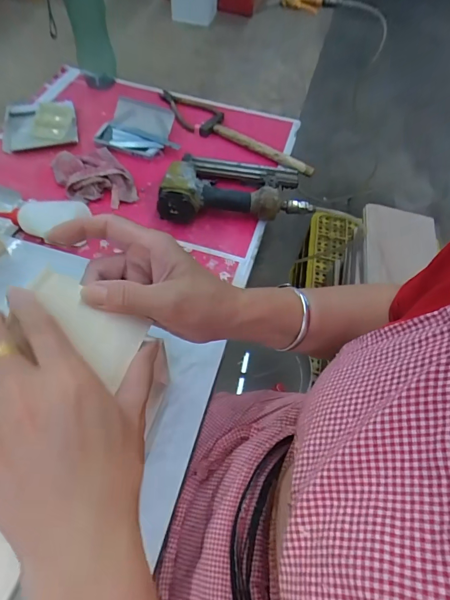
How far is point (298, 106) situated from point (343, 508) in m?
0.829

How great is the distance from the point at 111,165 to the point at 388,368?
1.976ft

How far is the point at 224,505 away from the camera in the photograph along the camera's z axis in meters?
0.401

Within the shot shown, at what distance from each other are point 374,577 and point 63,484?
0.510ft

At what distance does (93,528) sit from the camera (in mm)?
178

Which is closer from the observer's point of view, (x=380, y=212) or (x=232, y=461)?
(x=232, y=461)

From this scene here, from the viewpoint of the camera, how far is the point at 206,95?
3.462ft

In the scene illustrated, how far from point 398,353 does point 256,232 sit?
39.0 cm

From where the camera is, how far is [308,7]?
1.097m

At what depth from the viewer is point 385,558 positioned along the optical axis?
0.173 meters

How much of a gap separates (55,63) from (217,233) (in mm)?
615

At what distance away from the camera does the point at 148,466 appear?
40.2 cm

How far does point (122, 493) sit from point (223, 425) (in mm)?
328

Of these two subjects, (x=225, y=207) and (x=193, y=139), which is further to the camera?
(x=193, y=139)

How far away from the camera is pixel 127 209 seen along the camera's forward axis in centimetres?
62.5

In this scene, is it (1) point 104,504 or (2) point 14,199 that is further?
(2) point 14,199

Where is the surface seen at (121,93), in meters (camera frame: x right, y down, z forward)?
(-0.242, -0.483, 0.853)

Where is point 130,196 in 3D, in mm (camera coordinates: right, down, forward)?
(-164, -180, 631)

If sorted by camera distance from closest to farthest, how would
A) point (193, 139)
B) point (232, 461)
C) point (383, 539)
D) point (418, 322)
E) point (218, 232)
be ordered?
1. point (383, 539)
2. point (418, 322)
3. point (232, 461)
4. point (218, 232)
5. point (193, 139)

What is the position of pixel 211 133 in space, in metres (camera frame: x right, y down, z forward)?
(-0.027, -0.337, 0.739)

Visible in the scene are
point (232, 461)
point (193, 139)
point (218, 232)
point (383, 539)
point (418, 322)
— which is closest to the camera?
point (383, 539)

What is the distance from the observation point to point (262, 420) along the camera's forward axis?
488mm

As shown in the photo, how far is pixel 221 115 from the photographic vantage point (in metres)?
0.771
